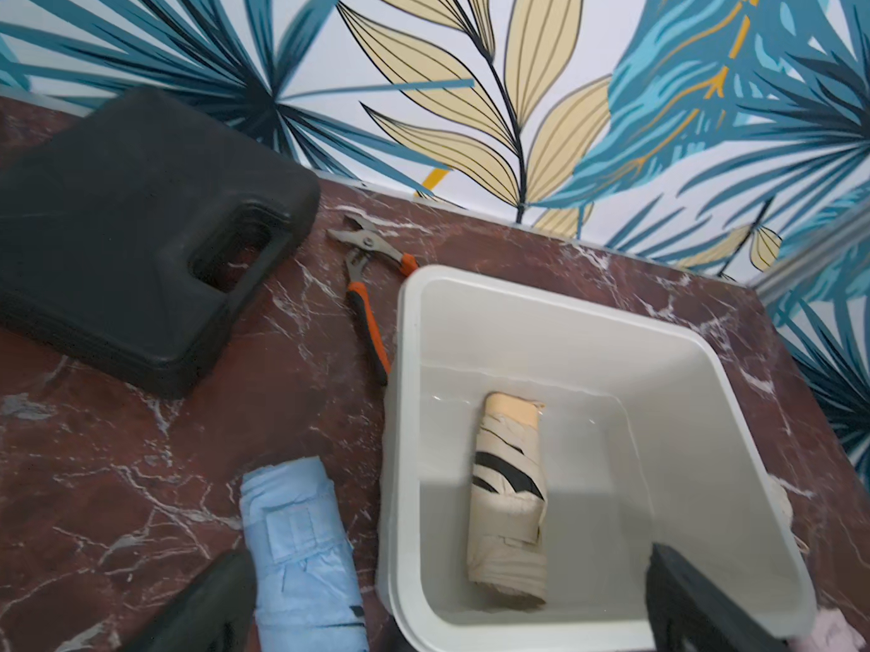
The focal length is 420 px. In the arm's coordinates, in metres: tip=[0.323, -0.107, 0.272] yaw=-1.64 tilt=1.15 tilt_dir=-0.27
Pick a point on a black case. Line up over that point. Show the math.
Black case: at (83, 248)
Where the gripper would land: (296, 626)
Offset right in the image ≈ -0.190 m
Offset up in the image ≈ 0.202 m
Image right, in the arm's axes = (cos(yaw), sin(yaw)) = (cos(-1.64), sin(-1.64)) = (-0.069, -0.998)
Image up, in the arm's axes = (-sin(yaw), cos(yaw)) = (0.998, -0.069)
Move = offset right × image right + offset up × image up = -0.190 × (-0.069, -0.998) + 0.202 × (0.998, -0.069) = (0.215, 0.176) m
Goal = tip + move = (0.323, -0.107) + (0.215, 0.176) = (0.538, 0.069) m
Length of the move = √(0.215² + 0.176²) = 0.278 m
Lined up before moving (within 0.02 m)? 0.278 ≥ 0.02, so no
